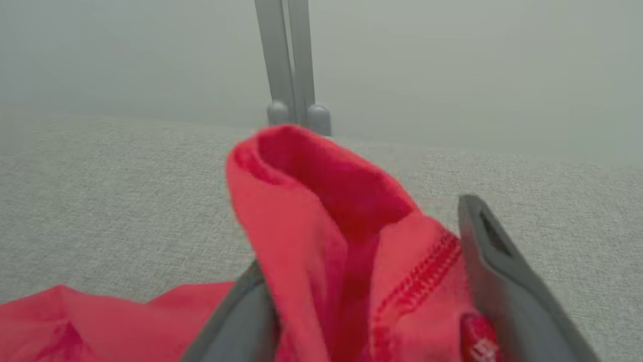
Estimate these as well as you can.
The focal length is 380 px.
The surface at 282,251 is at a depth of 3.5 inches.
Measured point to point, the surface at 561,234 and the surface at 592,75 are 15.8 inches apart.
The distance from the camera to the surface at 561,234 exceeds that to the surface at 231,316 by 6.6 inches.
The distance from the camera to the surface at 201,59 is 25.3 inches.
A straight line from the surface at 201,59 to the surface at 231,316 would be 25.1 inches long.
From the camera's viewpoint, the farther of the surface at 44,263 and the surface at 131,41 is the surface at 131,41.
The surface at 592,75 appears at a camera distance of 19.8 inches.
